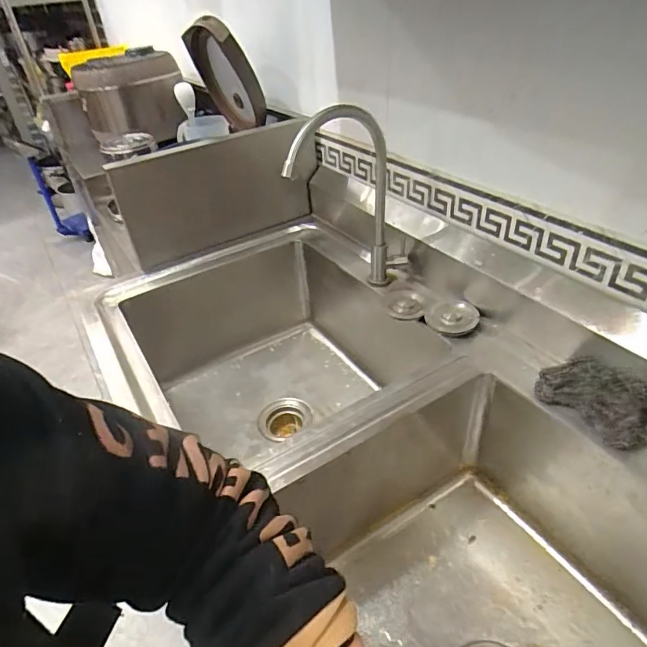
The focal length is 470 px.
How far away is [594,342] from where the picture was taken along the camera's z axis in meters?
0.643

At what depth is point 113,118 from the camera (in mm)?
1453

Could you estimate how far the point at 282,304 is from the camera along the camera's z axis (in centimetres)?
115.3

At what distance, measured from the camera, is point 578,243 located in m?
0.637

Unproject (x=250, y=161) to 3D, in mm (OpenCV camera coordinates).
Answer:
(-159, -355, 1030)

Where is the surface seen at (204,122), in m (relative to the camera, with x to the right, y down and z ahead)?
(-0.336, -0.567, 1.330)

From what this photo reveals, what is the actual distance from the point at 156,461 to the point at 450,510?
0.627 metres

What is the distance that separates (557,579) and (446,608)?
165 mm

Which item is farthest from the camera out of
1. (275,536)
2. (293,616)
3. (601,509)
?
(601,509)

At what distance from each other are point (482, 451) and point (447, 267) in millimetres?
380

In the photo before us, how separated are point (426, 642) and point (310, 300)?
0.719 meters

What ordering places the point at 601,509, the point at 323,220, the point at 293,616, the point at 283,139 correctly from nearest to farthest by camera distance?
1. the point at 293,616
2. the point at 601,509
3. the point at 283,139
4. the point at 323,220

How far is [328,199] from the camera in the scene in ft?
3.567

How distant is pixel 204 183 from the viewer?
1.063 m

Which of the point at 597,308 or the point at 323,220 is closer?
the point at 597,308

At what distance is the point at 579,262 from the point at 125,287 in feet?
2.660

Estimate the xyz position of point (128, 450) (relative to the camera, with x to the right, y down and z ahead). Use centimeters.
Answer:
(-10.4, 6.8, 25.1)

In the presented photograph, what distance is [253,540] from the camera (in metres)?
0.285

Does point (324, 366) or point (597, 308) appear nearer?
point (597, 308)

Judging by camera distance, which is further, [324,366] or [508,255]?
[324,366]

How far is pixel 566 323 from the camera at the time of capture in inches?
26.11

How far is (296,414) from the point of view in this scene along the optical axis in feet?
3.245

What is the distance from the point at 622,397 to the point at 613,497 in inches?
4.94
